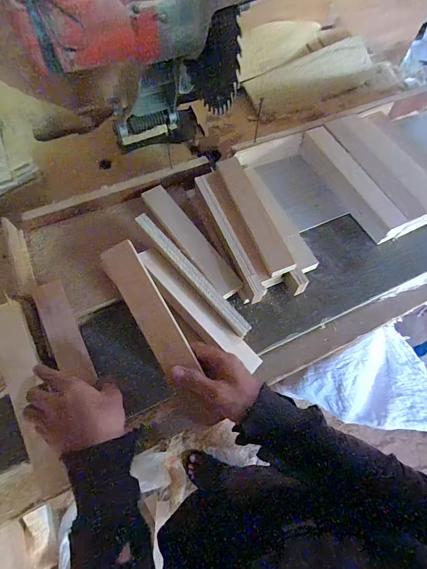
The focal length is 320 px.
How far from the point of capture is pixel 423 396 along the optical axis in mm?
654

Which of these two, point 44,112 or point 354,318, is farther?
point 44,112

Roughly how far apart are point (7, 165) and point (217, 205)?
0.384m

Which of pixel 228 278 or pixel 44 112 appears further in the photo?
pixel 44 112

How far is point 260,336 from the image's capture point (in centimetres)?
49.9

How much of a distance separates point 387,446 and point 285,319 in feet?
3.578

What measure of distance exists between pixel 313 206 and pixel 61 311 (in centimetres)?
47.3

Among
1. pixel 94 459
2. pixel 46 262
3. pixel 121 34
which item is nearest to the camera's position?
pixel 94 459

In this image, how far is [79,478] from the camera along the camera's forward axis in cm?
31.2

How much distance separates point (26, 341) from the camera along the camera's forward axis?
42.5cm

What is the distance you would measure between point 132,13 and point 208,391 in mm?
456

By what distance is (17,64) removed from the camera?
63.0cm

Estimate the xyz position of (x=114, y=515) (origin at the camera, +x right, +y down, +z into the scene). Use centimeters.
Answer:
(-9.8, 22.8, 31.0)

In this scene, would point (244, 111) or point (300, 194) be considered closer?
point (300, 194)

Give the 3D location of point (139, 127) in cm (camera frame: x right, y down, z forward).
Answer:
(-14.9, -31.3, 62.9)

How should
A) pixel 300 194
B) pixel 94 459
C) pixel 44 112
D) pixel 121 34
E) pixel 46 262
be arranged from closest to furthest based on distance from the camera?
pixel 94 459
pixel 121 34
pixel 46 262
pixel 300 194
pixel 44 112

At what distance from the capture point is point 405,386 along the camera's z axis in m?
0.686

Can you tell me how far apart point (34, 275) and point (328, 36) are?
0.862 m

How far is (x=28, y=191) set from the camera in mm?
599

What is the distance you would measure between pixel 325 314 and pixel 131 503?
0.375 meters

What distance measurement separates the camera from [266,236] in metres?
0.492

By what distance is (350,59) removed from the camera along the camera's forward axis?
30.43 inches

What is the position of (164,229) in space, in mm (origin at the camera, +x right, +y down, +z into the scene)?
(-81, -91, 523)
